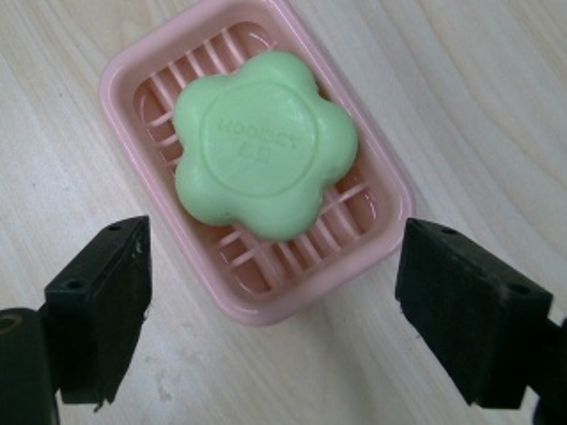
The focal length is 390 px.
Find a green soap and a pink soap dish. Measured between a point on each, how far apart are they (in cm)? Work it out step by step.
Green soap: at (264, 147), depth ~ 12.5 cm
Pink soap dish: at (383, 190), depth ~ 14.4 cm
Offset in the image plane ~ 4.8 cm
Depth offset = 14.4 - 12.5 = 1.9 cm
Straight-line distance = sqrt(offset in the image plane**2 + depth offset**2) = sqrt(4.8**2 + 1.9**2) = 5.2 cm
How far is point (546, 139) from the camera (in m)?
0.167
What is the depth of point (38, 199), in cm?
18.5
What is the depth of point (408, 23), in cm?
17.5
